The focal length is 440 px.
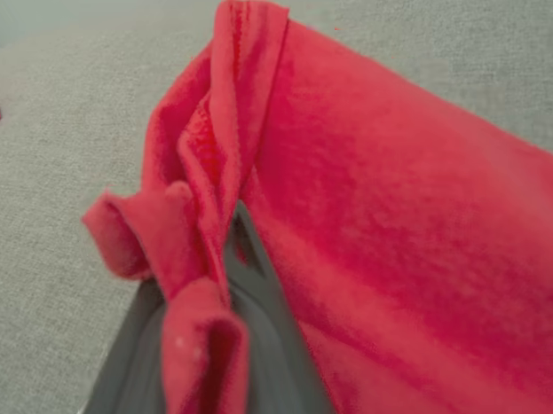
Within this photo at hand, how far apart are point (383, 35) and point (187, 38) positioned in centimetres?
14.4

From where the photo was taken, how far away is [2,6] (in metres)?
0.850

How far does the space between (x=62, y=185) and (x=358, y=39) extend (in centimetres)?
19.0

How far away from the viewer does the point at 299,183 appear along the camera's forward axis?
0.126m

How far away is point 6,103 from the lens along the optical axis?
345mm

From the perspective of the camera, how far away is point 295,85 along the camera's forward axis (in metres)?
0.122

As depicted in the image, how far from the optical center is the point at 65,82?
33.1 centimetres

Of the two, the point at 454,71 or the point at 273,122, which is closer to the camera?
the point at 273,122

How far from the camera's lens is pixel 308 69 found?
12.3cm

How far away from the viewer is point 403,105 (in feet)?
0.413

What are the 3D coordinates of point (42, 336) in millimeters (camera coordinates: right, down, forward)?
(-104, 59, 184)

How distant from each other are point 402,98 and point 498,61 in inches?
4.46

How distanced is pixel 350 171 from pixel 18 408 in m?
0.162

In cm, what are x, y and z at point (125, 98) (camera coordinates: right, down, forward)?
(-10.2, -7.3, 28.2)

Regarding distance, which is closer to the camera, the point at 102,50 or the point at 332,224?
the point at 332,224

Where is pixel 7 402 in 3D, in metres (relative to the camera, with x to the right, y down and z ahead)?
(-0.112, 0.083, 0.171)

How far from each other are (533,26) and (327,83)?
0.156 m

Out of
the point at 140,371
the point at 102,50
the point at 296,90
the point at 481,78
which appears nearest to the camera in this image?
the point at 140,371

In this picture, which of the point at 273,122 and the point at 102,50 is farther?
the point at 102,50

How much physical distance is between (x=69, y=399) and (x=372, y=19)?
0.820 feet

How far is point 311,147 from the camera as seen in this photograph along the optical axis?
124 mm

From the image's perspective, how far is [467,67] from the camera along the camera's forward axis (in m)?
0.216

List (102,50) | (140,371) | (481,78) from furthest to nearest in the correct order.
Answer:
(102,50)
(481,78)
(140,371)
